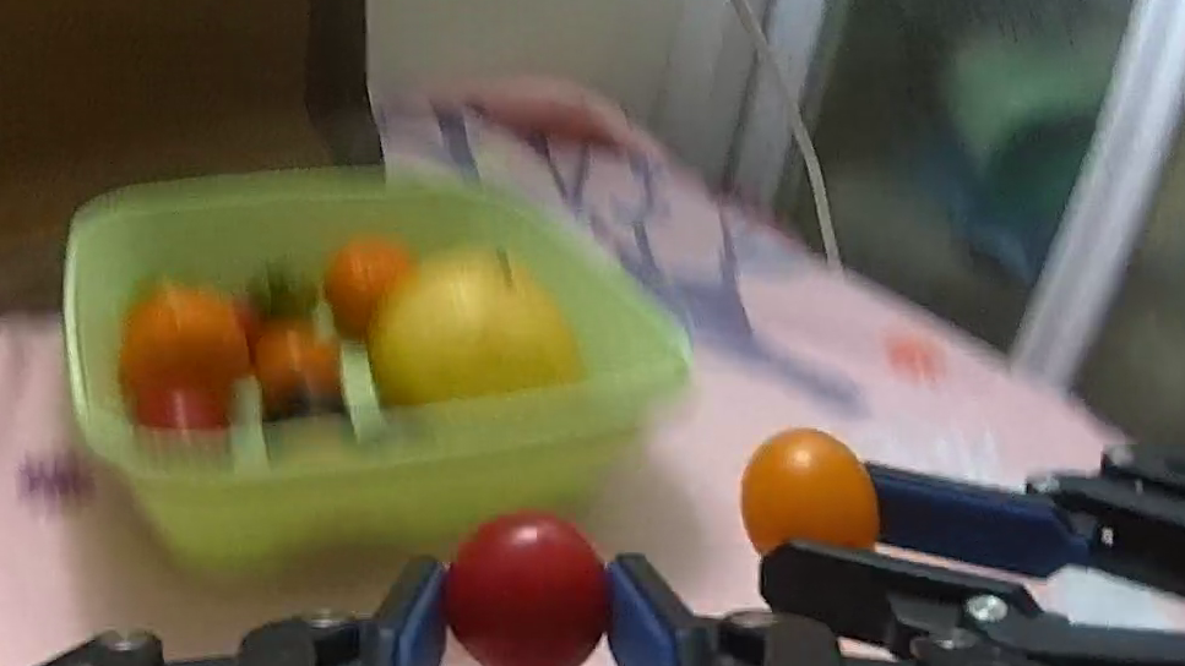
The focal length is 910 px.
Cropping away the lower part of the picture bit by bit, which of the yellow apple or the red tomato located at (527, 596) is the last to remain?
[A] the red tomato
[B] the yellow apple
B
Under the rule 'ignore the red tomato located at (527, 596) unless it is the nearer of it and the yellow apple to the lens', is the red tomato located at (527, 596) ignored?
[A] yes
[B] no
B
Placing a thin print of this photo face up on a lightbox and looking down, which side would the green tub located at (393, 490) appear on: left or right?
[A] right
[B] left
B
If the yellow apple is ranked as less distant from the camera than the red tomato located at (527, 596), is that ranking wrong or correct?
[A] correct
[B] wrong
B
